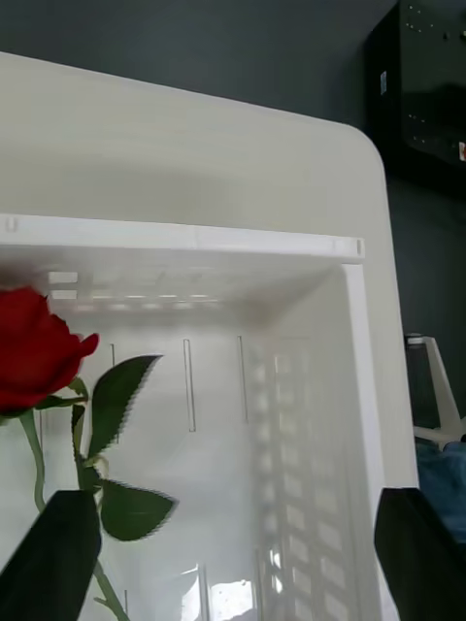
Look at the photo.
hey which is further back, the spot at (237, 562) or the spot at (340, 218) The spot at (340, 218)
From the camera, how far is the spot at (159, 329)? 0.306 metres
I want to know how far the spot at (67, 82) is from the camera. 0.306 metres
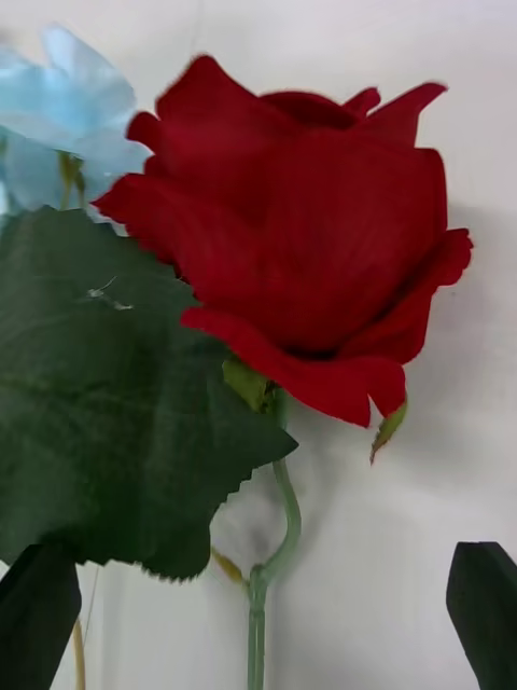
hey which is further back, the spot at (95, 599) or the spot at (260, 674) The spot at (95, 599)
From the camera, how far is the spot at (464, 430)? 0.124 metres
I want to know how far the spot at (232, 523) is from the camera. 0.155 metres
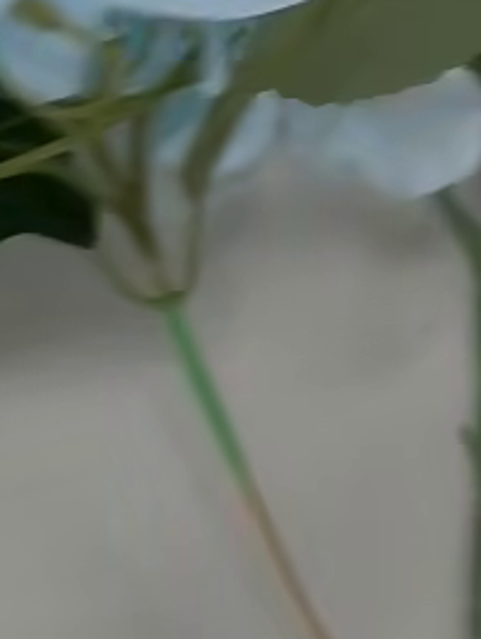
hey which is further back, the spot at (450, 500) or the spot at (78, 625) The spot at (450, 500)
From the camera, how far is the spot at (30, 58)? 0.165 metres
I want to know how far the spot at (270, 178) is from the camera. 0.255 metres
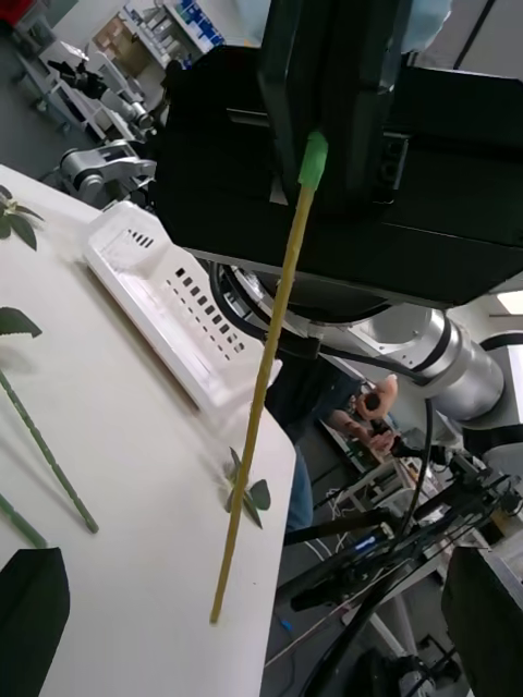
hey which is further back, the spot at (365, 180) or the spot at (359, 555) The spot at (359, 555)
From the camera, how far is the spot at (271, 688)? 1.564 metres
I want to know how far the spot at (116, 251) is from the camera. 0.744 metres
